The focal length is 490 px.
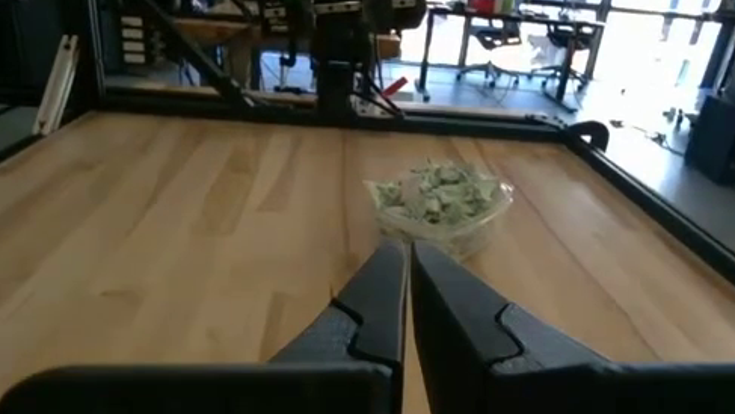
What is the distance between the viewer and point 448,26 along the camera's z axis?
4.560 m

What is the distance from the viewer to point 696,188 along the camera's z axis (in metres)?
2.895

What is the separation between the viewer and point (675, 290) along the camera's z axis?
42.0 cm

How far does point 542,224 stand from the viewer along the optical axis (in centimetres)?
51.2

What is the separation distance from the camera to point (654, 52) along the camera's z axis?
14.581ft

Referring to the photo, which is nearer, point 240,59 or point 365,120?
point 365,120

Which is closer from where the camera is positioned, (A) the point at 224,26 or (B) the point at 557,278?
(B) the point at 557,278

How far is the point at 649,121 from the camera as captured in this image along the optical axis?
3.981 meters

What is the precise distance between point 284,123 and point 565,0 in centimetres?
449.8

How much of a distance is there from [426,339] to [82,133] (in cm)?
67.3

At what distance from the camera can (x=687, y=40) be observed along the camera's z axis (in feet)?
14.095

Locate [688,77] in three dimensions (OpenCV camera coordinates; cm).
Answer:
(286.7, -115.0, 428.6)

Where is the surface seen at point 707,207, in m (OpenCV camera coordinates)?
(1.836, 0.003, 2.630)

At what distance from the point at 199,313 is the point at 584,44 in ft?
16.107

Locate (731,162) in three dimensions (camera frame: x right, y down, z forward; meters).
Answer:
(2.178, -0.267, 2.897)

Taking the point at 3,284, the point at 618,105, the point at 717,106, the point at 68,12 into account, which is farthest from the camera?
the point at 618,105

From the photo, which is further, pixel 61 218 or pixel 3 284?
pixel 61 218

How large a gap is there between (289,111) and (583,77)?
4.584 metres

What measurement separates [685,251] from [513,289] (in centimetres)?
21.4

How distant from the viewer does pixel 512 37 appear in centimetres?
447.2

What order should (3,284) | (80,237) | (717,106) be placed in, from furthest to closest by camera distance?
(717,106), (80,237), (3,284)

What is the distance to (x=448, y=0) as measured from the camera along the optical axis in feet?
14.246

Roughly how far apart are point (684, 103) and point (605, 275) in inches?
177.71
